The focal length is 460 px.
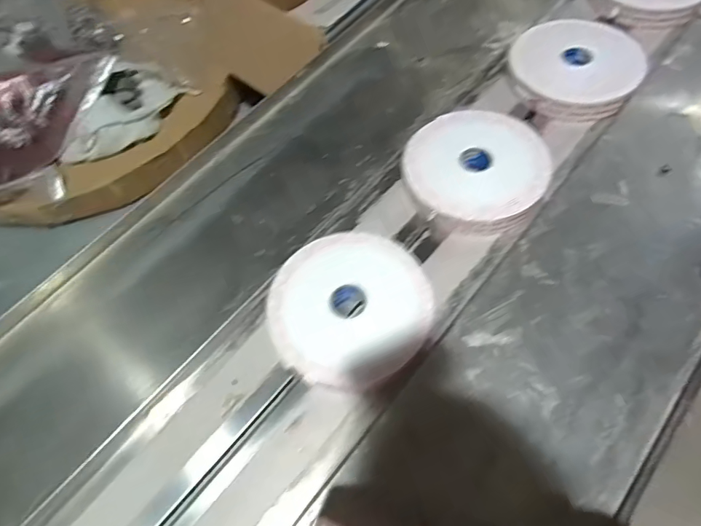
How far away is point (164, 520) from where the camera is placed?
468 mm

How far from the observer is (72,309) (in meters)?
0.554

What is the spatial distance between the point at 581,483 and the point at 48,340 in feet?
1.945

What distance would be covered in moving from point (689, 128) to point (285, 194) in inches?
20.61

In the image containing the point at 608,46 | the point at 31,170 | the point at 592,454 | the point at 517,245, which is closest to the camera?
the point at 592,454

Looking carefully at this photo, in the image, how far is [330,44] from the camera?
2.403 feet

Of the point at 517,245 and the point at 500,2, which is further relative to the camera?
the point at 500,2

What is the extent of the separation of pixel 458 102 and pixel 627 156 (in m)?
0.238

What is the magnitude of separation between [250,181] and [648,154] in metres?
0.513

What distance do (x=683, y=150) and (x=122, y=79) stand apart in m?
0.980

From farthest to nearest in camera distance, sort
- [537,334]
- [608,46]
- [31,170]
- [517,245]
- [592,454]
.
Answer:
1. [31,170]
2. [608,46]
3. [517,245]
4. [537,334]
5. [592,454]

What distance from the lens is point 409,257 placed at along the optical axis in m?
0.538

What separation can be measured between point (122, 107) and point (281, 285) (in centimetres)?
64.3

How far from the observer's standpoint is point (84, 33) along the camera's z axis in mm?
949

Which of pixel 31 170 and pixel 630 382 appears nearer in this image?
pixel 630 382

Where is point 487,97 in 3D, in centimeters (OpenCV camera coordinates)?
(20.7, -25.2, 70.1)

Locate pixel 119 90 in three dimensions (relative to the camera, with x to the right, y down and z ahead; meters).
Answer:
(-0.471, -0.350, 0.924)

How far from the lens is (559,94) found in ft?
2.122

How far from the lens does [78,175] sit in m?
0.886

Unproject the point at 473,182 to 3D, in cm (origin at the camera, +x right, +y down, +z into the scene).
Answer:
(15.8, -10.4, 59.5)

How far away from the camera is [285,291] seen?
52.1 cm

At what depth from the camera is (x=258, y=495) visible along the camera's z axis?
18.72 inches

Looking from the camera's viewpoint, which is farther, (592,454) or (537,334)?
(537,334)
